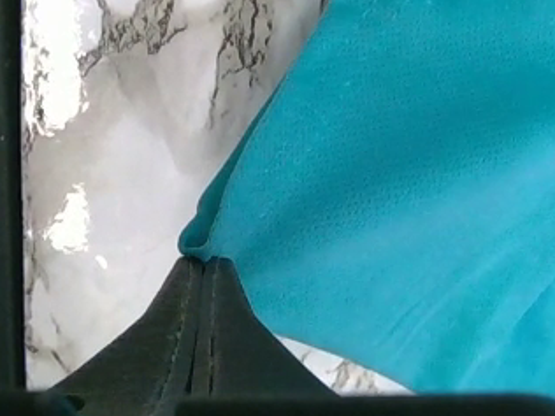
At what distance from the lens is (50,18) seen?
184 millimetres

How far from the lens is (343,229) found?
18.5 cm

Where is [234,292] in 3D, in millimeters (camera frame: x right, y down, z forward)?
(-8, 15, 121)

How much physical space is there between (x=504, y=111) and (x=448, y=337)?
7.5 cm

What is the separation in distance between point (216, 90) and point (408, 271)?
0.075 metres

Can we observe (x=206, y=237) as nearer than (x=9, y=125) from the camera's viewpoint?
Yes

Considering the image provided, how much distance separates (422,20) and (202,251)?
8.5 centimetres

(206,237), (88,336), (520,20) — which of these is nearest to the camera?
(206,237)

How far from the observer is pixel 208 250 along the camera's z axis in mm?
154

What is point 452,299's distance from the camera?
21.1 centimetres

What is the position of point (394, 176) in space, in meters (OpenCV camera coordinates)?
(0.031, -0.008, 0.184)

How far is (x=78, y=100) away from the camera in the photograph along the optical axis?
0.639 feet

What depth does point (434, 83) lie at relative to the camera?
18.5cm

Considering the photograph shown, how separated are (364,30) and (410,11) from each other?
0.51 inches

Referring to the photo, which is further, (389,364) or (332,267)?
(389,364)

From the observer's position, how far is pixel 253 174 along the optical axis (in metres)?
0.174

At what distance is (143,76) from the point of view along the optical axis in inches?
7.60

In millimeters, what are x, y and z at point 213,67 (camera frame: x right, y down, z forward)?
(-18, -40, 193)

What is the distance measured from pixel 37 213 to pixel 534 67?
150mm

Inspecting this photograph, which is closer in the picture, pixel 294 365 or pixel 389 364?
pixel 294 365

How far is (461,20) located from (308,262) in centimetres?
7.6

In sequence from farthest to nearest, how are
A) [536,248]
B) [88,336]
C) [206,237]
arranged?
[88,336]
[536,248]
[206,237]

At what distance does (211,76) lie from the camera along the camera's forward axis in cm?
19.5
